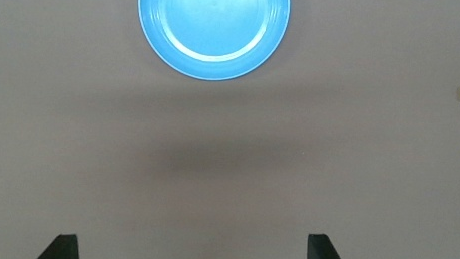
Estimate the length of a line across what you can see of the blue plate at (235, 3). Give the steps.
Actual size ≈ 19.5 cm
Edge pixels: (139, 3), (289, 3)
Apparent size = 289 - 139 = 150 px
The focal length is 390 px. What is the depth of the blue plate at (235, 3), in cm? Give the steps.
Distance = focal length · actual size / apparent size = 390 · 19.5 / 150 = 50.7 cm
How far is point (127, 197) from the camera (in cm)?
59.2
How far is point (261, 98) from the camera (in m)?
0.56
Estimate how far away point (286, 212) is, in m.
0.59
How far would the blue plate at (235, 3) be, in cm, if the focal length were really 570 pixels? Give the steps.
Distance = focal length · actual size / apparent size = 570 · 19.5 / 150 = 74.1 cm
